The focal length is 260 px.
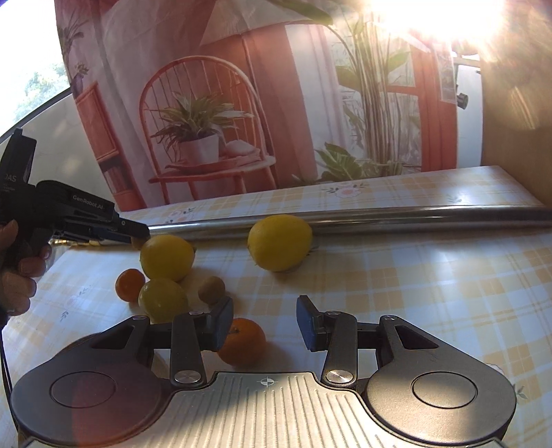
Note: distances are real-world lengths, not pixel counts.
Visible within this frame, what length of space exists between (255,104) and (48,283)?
63.4 centimetres

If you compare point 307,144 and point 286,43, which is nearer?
point 286,43

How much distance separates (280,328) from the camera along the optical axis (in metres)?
0.202

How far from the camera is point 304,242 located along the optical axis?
0.238m

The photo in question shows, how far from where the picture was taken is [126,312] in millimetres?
259

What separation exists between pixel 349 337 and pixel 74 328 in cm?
33.4

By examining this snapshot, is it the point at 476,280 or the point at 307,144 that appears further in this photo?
the point at 307,144

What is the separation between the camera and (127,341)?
0.069 metres

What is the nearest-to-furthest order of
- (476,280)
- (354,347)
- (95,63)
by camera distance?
(354,347) → (476,280) → (95,63)

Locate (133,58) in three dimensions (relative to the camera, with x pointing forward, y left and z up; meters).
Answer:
(0.564, 0.405, 0.562)

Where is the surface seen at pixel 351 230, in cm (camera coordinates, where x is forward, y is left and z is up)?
(26.2, -9.0, 1.2)

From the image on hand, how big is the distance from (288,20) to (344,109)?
0.863 feet

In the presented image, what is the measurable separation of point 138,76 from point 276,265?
0.756 meters

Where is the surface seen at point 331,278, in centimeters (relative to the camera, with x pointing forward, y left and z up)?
(23.3, -6.1, -3.4)

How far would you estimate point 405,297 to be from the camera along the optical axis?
18.9cm

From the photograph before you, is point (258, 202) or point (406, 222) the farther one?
point (258, 202)

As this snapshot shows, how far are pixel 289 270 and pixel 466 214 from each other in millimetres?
204

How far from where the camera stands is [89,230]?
241mm

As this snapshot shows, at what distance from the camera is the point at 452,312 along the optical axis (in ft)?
0.524

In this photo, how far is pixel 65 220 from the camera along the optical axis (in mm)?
201

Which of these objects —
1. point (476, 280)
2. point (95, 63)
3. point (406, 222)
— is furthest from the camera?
point (95, 63)

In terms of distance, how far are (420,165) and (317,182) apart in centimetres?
28.8

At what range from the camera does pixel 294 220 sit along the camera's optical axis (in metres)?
0.240
